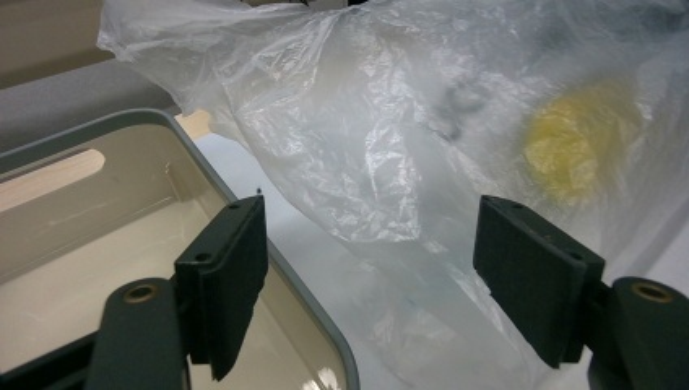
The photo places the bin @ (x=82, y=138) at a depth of two hundred forty-seven millimetres.
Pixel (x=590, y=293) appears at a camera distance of sixty-seven millimetres.
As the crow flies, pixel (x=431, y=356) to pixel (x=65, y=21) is one thousand five hundred forty-two millimetres.
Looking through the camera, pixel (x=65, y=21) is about one thousand one hundred eighty millimetres away.
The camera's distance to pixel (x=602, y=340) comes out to sixty-four millimetres.
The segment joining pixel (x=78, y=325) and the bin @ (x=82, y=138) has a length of one hundred twenty-nine millimetres.
